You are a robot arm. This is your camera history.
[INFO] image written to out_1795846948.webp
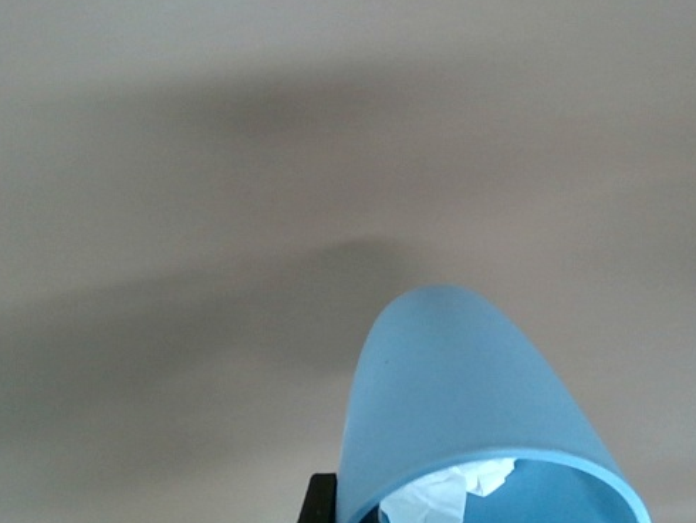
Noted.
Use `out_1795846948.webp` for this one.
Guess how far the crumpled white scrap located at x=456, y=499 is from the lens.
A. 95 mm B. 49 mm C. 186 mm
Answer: C. 186 mm
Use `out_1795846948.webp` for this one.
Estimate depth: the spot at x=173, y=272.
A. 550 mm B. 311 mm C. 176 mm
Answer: B. 311 mm
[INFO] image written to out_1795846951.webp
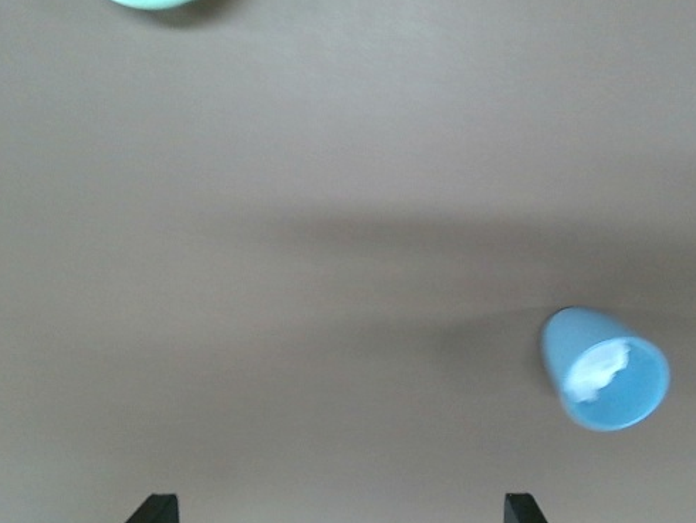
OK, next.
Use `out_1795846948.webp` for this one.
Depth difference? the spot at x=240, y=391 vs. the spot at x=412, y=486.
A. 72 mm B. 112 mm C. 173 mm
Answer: C. 173 mm
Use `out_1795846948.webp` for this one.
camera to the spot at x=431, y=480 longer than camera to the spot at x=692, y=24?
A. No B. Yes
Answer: A. No
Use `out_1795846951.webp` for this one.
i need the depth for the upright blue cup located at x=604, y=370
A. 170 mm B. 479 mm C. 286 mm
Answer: B. 479 mm
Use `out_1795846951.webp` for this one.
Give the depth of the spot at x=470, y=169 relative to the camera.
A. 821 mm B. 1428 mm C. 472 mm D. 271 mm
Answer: C. 472 mm
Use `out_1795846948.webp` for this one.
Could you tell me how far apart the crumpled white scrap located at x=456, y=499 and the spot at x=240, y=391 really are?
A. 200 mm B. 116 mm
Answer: A. 200 mm
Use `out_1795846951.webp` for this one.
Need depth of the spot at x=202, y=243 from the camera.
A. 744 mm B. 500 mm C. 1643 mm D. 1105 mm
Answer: B. 500 mm
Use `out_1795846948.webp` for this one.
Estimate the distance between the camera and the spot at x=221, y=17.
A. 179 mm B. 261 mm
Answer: B. 261 mm
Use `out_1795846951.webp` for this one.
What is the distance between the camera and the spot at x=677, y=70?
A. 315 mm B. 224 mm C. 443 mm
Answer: C. 443 mm
